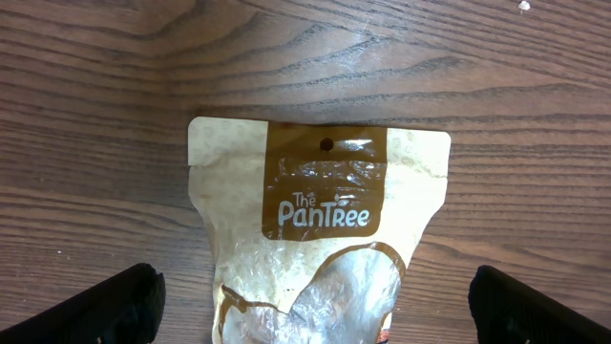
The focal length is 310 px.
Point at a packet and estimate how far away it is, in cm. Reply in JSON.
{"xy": [317, 197], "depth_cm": 17.3}
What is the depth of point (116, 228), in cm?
19.8
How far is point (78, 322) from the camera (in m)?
0.064
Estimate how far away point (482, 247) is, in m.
0.233
